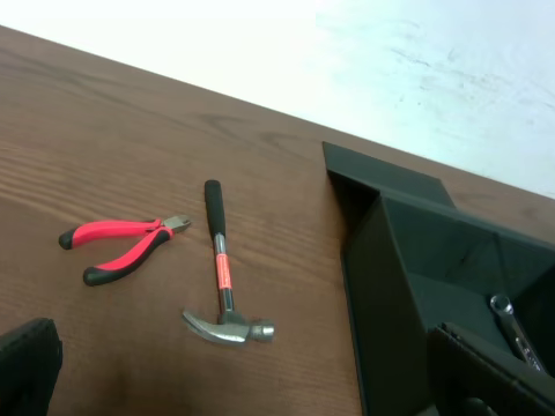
the spot at (350,275) camera distance = 14 inches
the spot at (448,78) distance from the spot at (199,43) = 15 inches
measured depth of the spot at (479,249) = 15 inches
